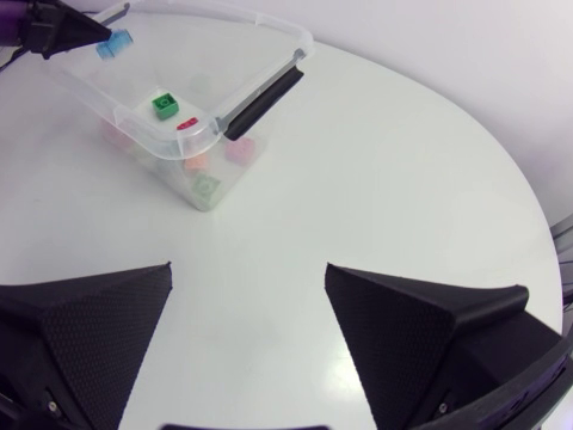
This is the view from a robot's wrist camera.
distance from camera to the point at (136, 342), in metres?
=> The depth is 0.072 metres.
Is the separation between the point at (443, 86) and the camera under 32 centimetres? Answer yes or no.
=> No.
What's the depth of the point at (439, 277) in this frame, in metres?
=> Its depth is about 0.330 metres.
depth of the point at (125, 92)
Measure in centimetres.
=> Its depth is about 34.0 centimetres.
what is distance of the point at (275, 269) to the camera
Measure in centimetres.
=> About 30.7 centimetres.
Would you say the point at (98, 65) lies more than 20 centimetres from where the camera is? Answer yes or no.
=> Yes.
